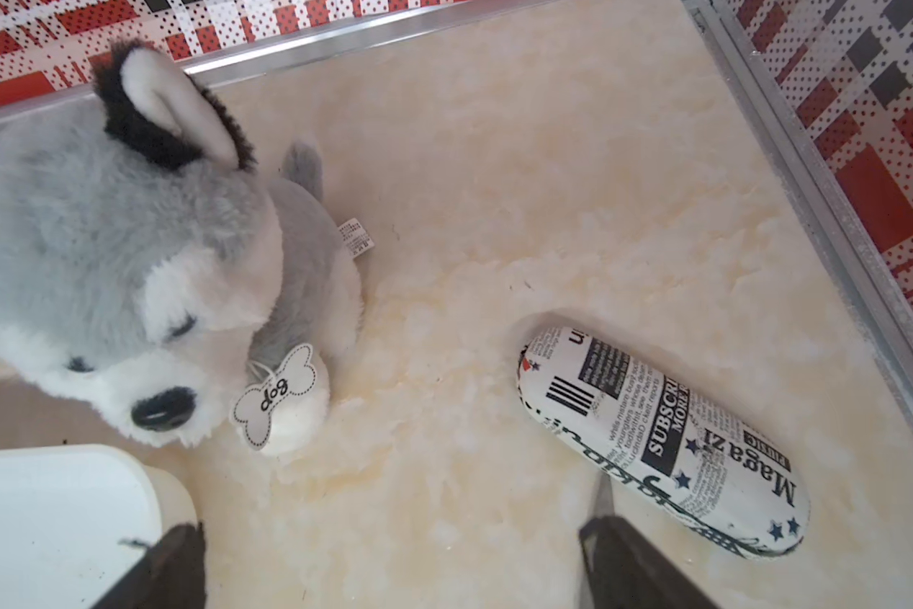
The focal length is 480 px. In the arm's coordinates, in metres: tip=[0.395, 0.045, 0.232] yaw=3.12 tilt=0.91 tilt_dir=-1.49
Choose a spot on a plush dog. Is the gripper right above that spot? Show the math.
Plush dog: pixel (135, 269)
Where the gripper would land: (440, 542)
Gap right in the picture ≈ -0.082 m
Gap up in the picture ≈ 0.071 m
Picture right, in the arm's axes = (cos(yaw), sin(yaw)) = (cos(3.12), sin(3.12)) = (-1.000, 0.022)
Picture up, in the arm's axes = (-sin(yaw), cos(yaw)) = (-0.022, -1.000)
Move = gap right · picture right + gap up · picture up = -0.082 · (-1.000, 0.022) + 0.071 · (-0.022, -1.000) = (0.080, -0.073) m
New position = tip + move = (0.395, 0.045) + (0.080, -0.073) = (0.475, -0.028) m
Length of the move = √(0.080² + (-0.073)²) = 0.108 m
Lined up (within 0.02 m)? 0.108 ≥ 0.02, so no
